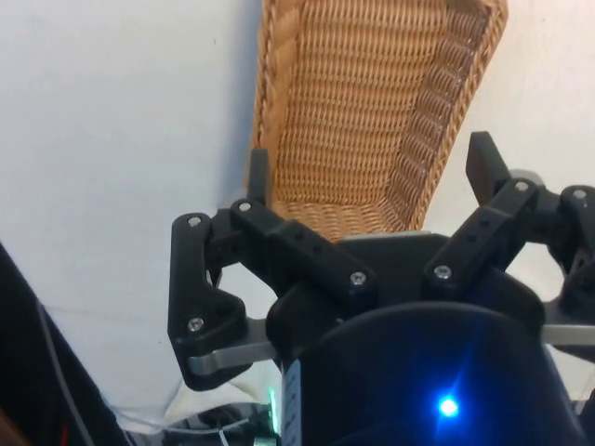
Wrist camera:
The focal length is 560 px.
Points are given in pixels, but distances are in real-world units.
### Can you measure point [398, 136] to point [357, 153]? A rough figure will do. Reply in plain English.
Looks like 5 centimeters.

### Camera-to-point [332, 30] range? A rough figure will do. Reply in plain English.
Somewhere near 50 centimeters.

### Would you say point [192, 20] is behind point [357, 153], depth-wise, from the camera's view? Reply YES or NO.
NO

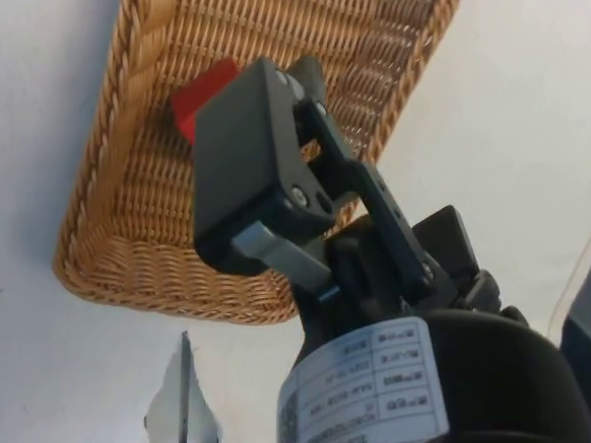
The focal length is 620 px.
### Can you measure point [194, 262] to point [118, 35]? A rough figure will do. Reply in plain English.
Looks like 19 centimeters.

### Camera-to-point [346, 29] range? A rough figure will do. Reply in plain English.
Somewhere near 43 centimeters.

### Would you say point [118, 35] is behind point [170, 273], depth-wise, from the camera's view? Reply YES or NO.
NO

